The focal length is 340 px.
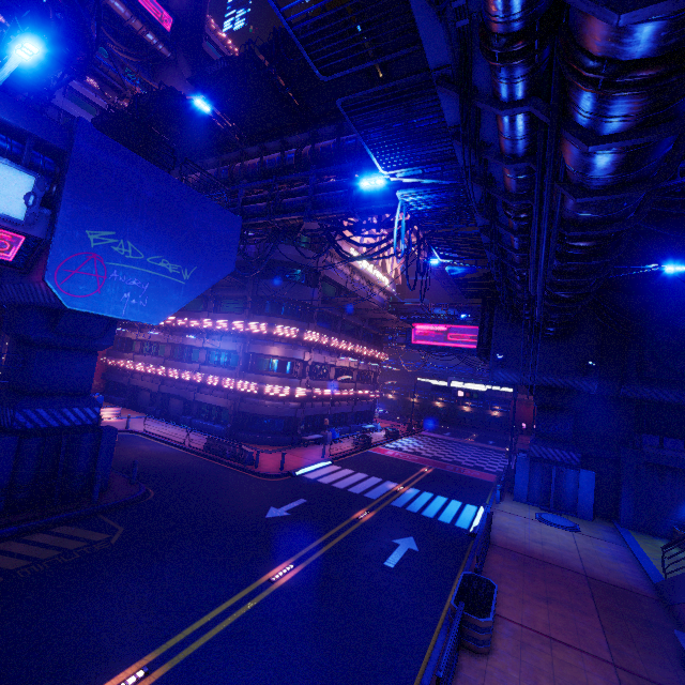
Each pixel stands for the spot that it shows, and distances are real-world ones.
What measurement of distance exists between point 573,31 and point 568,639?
13559 millimetres

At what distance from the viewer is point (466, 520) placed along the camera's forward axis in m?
17.5

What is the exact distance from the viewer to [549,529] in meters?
17.3

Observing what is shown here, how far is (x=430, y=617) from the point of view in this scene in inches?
391

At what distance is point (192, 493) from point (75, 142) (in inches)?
578

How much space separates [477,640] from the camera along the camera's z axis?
8.50 m

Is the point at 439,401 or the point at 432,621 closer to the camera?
the point at 432,621

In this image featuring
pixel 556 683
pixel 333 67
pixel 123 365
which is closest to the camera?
pixel 556 683

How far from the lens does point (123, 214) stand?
12508mm

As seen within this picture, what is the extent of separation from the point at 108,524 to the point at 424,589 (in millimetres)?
11420

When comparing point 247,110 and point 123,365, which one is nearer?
point 247,110

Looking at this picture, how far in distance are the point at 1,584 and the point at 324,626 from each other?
8.53 meters

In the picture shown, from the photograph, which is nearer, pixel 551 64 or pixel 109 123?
pixel 551 64

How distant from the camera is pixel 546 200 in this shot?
6.04 meters

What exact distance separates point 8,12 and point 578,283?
32108 millimetres

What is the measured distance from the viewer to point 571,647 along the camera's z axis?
9203 millimetres

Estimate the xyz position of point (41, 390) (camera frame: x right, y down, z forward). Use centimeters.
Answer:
(-1175, 186, 1336)

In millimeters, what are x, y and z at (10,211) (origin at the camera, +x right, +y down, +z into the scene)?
(-9567, -3774, 9859)

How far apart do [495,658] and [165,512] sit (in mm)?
12457

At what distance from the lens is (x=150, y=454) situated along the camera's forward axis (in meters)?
21.4

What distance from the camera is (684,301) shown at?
1961cm

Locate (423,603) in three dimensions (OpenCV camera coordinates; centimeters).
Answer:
(248, 800, 1051)

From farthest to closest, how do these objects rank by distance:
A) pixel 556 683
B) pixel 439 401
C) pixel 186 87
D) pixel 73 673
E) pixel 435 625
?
pixel 439 401, pixel 186 87, pixel 435 625, pixel 556 683, pixel 73 673
